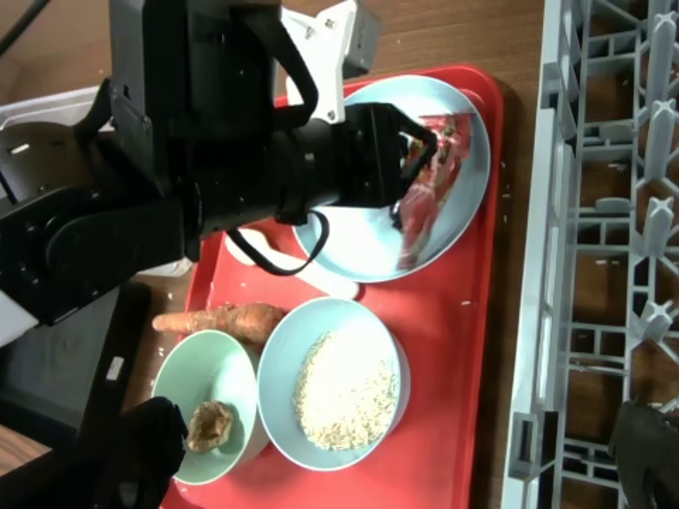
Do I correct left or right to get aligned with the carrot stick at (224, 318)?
left
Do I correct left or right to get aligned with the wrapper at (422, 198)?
right
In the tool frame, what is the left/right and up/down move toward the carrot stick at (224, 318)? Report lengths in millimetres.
left by 151 mm, down by 146 mm
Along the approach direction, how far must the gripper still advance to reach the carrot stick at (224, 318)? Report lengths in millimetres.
approximately 266 mm
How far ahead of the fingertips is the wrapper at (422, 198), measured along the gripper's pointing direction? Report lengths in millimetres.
approximately 268 mm
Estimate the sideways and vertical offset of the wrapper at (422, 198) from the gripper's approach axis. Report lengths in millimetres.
right by 19 mm, down by 37 mm
